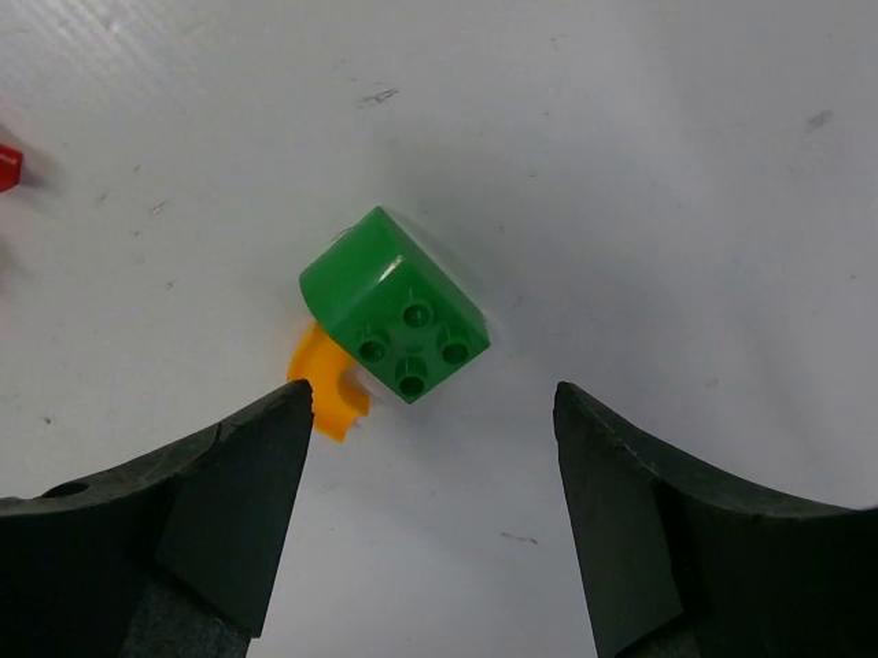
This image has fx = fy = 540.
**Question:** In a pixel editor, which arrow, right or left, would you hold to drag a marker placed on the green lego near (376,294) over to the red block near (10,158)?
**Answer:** left

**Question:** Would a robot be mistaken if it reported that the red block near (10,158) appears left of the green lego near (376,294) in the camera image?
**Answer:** no

